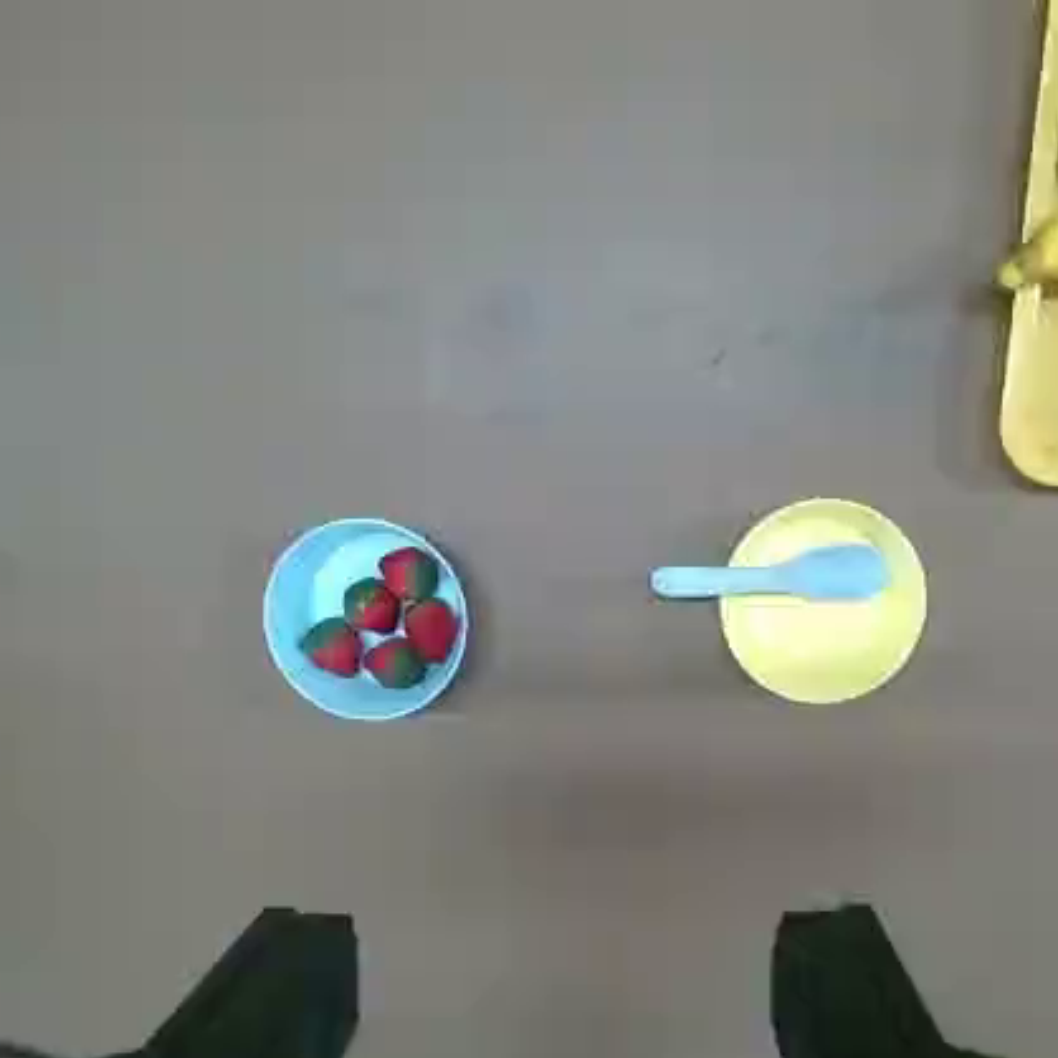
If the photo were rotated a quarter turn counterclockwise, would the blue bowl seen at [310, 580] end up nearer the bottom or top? Bottom
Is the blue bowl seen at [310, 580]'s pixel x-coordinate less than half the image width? Yes
